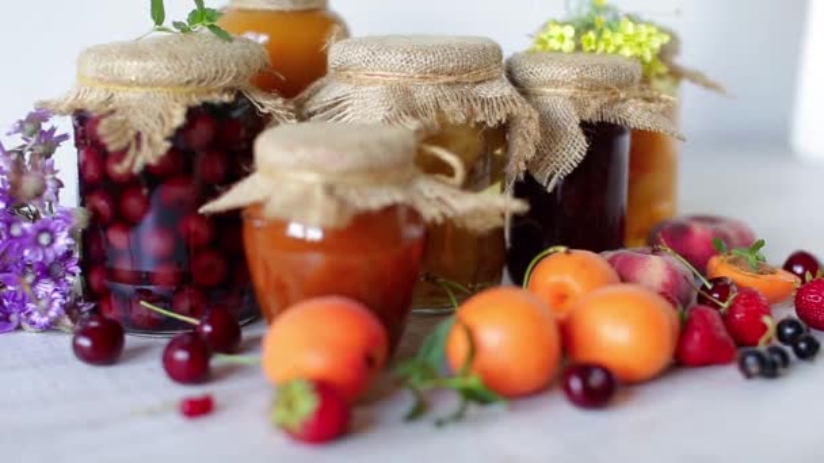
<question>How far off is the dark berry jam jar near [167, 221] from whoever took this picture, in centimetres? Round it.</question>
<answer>It's about 73 centimetres away.</answer>
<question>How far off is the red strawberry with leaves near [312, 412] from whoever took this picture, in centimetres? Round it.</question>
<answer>It's about 62 centimetres away.</answer>
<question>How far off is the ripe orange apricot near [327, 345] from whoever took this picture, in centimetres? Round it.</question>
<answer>It's about 64 centimetres away.</answer>
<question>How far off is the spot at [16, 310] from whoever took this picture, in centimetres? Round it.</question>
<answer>It's about 76 centimetres away.</answer>
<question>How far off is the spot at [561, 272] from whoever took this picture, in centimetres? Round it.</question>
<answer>It's about 74 centimetres away.</answer>
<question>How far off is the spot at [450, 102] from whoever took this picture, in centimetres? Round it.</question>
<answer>It's about 75 centimetres away.</answer>
